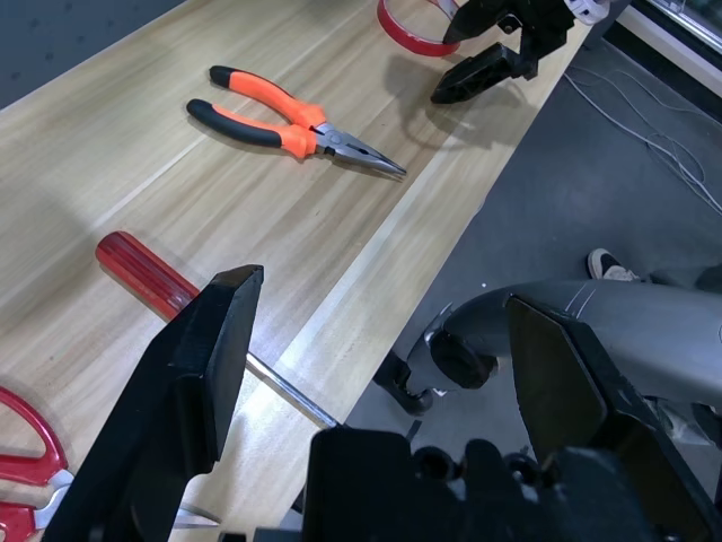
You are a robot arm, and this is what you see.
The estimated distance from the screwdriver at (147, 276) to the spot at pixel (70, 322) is 0.049 m.
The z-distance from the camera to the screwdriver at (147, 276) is 0.262 m.
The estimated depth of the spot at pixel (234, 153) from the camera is 0.322 m.
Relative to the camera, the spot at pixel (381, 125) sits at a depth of 0.359 m.
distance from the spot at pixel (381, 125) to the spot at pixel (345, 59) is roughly 0.078 m
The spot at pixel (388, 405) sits 0.865 m from the camera.
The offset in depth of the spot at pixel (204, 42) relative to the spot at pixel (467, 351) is -0.229 m.
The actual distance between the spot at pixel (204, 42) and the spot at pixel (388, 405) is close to 0.698 m.
